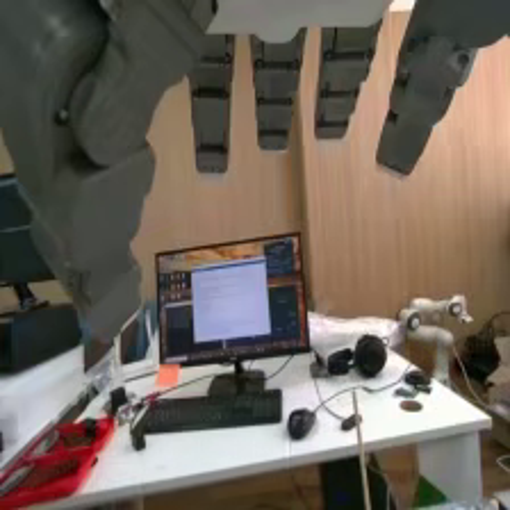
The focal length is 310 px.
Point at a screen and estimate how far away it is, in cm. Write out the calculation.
Pixel: (233, 301)
Edge pixels: (159, 309), (304, 293)
Size in the image = sqrt((304 - 159)**2 + (309 - 293)**2) = 146 px
True size ~ 51.8 cm
Distance = focal length * true size / size in the image = 310 * 51.8 / 146 = 110.0 cm
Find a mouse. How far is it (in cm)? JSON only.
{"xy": [299, 424], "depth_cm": 79.1}
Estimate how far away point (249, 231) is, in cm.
276.2
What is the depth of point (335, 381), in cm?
105.1
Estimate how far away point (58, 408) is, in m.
1.11
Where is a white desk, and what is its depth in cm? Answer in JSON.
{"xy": [228, 456], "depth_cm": 75.7}
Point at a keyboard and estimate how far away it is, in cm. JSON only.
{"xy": [210, 413], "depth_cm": 92.5}
